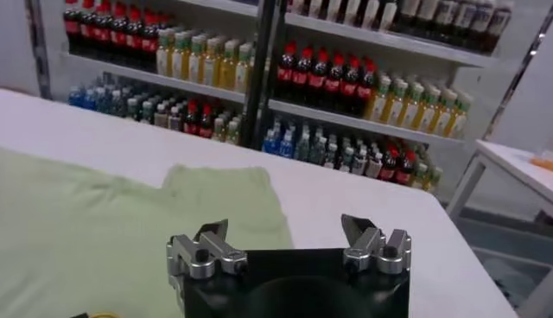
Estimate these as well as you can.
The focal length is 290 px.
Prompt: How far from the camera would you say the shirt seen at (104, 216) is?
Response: about 35.4 cm

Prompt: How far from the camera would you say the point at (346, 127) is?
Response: about 153.2 cm

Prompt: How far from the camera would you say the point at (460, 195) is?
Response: about 114.3 cm

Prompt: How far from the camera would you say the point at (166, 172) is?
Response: about 47.0 cm

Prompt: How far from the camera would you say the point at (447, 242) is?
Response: about 45.4 cm

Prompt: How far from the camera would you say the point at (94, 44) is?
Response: about 128.8 cm

